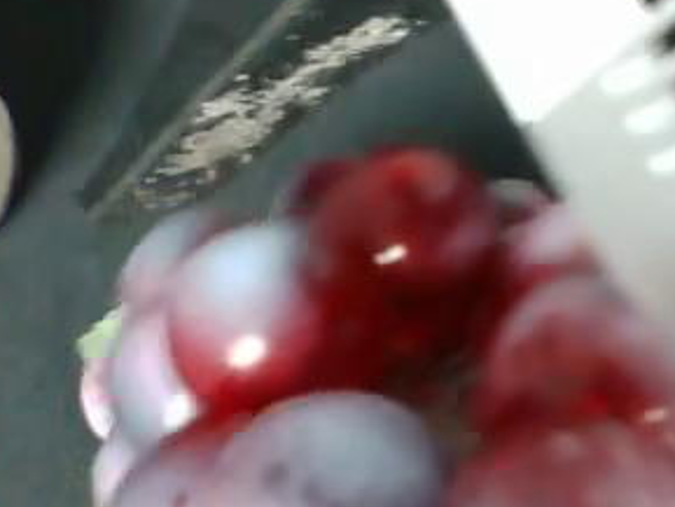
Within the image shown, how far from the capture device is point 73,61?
433 mm

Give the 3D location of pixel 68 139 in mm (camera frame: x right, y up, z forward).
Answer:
(-79, 34, 431)

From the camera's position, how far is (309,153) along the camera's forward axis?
43.1 cm

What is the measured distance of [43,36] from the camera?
17.06 inches

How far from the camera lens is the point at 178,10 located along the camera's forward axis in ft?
1.425

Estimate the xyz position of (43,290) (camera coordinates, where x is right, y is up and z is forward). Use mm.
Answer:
(-86, -11, 427)

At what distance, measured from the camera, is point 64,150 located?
430mm

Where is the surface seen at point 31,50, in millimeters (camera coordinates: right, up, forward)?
(-89, 60, 433)

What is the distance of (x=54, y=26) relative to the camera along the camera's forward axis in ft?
1.423

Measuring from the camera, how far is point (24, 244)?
1.404 ft

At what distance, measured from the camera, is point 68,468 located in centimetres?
42.1

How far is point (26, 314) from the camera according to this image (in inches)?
16.78
